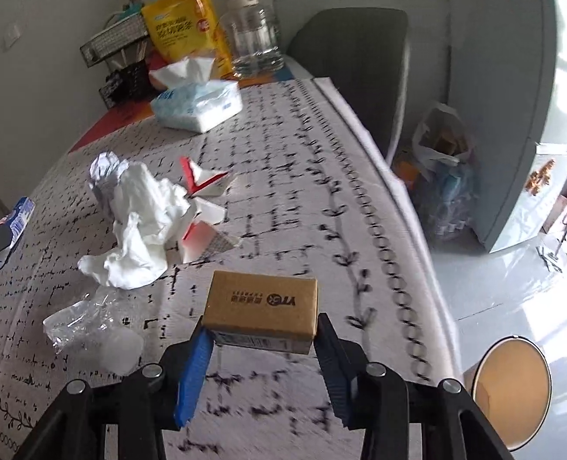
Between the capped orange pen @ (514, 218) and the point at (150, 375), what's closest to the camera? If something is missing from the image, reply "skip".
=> skip
Where in the image do you see a small brown cardboard box, and how far from the camera (in centimeters)? If something is missing from the image, reply "skip".
=> (262, 306), 10 centimeters
Do you see a tissue pack anywhere? Answer yes or no.
=> Yes
Range to the point at (437, 268)? Give it in centimeters. No need to be exact.
=> 96
i need the depth for the point at (321, 35)
Give it in centimeters. No need to be exact.
=> 74
Would the plastic bag @ (441, 136) be more than 38 centimeters from the camera in this shot? Answer yes or no. If something is missing from the image, reply "skip".
=> Yes
